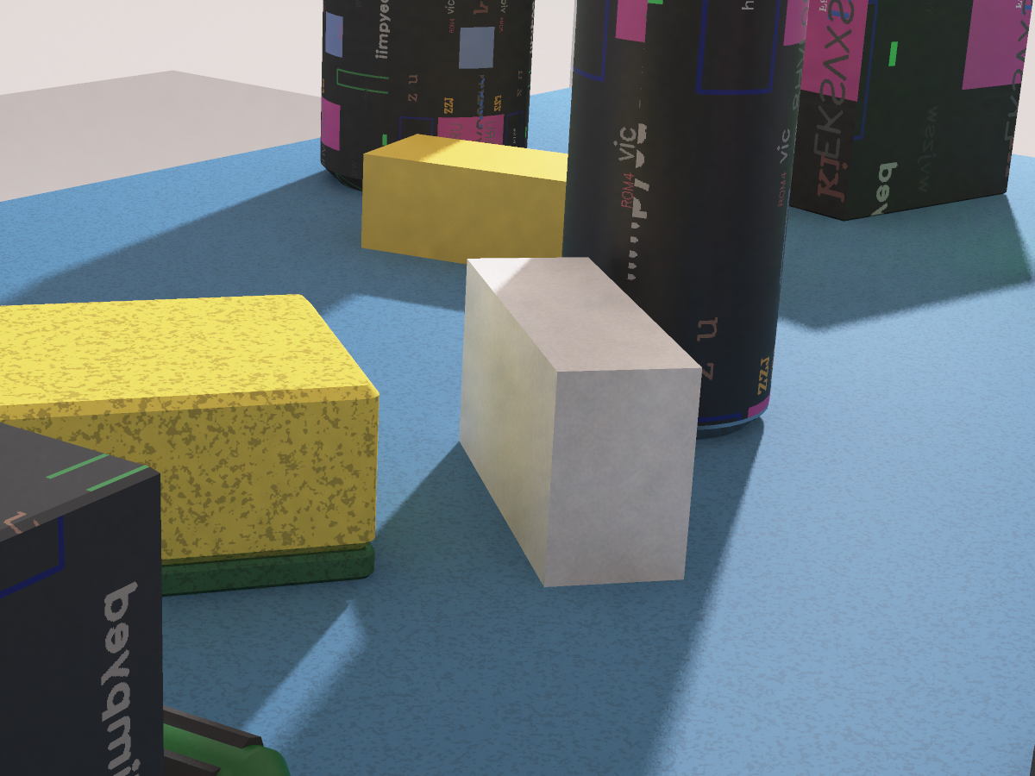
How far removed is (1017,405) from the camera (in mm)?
477

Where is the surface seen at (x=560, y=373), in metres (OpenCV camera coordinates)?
(0.008, -0.003, 0.344)

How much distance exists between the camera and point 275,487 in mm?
344

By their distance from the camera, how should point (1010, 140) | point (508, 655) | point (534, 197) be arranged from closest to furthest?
point (508, 655)
point (534, 197)
point (1010, 140)

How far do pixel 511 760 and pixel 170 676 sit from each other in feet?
0.204

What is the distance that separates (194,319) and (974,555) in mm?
167

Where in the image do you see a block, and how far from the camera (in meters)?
[579, 420], 0.348 meters

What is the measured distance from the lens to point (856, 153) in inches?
25.88

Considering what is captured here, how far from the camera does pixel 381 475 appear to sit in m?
0.409

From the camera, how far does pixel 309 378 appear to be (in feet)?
1.139

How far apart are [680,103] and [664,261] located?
0.119 feet

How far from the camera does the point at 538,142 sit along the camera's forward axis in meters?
0.773

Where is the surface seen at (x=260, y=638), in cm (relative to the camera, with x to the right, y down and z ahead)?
(-4.6, 4.5, 33.1)

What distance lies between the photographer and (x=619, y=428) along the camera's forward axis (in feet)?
1.150

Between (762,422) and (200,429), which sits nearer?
(200,429)

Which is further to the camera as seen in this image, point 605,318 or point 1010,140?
point 1010,140

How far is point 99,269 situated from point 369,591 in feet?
0.776

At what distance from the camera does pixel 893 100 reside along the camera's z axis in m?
0.662
